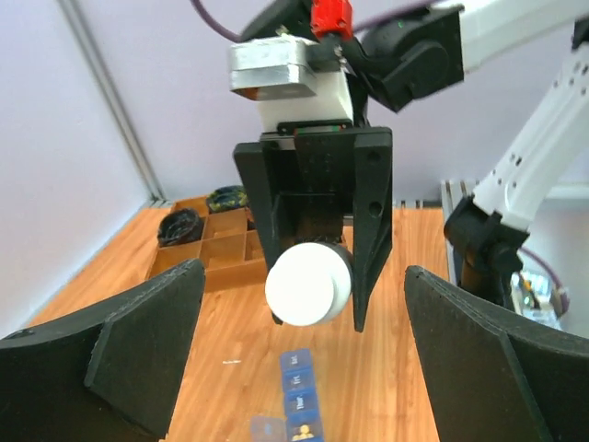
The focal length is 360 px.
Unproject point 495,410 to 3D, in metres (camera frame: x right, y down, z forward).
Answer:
(0.042, 0.040, 0.076)

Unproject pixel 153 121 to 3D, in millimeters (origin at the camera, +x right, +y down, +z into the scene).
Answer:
(-353, -248, 860)

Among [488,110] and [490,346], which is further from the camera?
[488,110]

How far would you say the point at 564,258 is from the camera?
0.552 metres

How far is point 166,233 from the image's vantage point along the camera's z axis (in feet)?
2.249

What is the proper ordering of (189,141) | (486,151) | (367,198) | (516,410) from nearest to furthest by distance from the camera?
(516,410)
(367,198)
(486,151)
(189,141)

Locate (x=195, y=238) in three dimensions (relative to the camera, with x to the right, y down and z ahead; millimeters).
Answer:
(-196, 26, 673)

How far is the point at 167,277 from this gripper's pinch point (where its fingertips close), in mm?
53

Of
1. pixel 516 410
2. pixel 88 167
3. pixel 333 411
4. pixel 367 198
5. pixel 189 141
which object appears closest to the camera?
pixel 516 410

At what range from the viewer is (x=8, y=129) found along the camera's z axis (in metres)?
0.631

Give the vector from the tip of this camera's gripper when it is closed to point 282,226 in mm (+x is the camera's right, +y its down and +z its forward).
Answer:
(-12, -17, 105)

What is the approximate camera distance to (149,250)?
75.4cm

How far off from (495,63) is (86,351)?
2.434ft

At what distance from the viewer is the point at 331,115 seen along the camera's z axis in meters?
0.227

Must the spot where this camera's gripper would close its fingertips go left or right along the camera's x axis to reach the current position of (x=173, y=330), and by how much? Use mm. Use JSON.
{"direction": "left", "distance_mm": 42}

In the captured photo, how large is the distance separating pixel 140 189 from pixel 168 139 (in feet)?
0.548

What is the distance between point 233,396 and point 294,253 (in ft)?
1.102

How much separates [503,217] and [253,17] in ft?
1.839

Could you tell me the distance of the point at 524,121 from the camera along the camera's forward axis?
2.197 feet

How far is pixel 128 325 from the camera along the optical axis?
0.090 metres

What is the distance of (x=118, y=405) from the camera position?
8.6 centimetres

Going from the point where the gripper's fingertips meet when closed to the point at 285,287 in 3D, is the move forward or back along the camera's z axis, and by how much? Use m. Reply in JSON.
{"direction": "forward", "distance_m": 0.050}

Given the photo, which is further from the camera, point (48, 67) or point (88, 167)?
point (88, 167)

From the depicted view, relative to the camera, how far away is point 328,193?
0.257 meters

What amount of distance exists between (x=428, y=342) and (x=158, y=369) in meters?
0.086

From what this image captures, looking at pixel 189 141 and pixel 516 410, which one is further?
pixel 189 141

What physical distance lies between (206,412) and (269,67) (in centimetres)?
42.5
